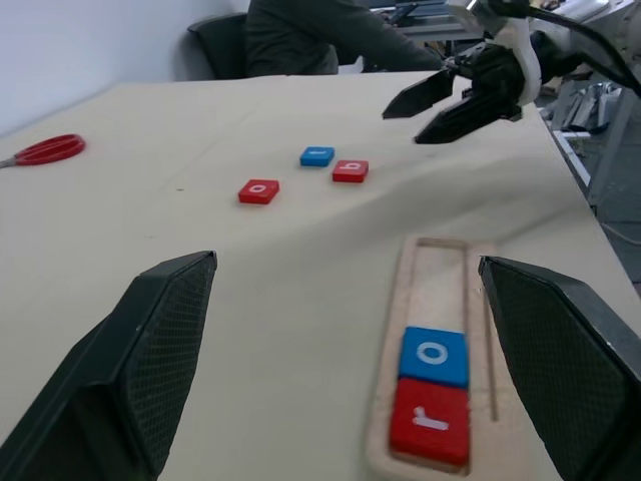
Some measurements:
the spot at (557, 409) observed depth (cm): 7.1
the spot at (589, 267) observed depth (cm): 24.1
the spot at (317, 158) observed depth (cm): 38.3
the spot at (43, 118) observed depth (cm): 63.3
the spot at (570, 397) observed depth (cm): 6.7
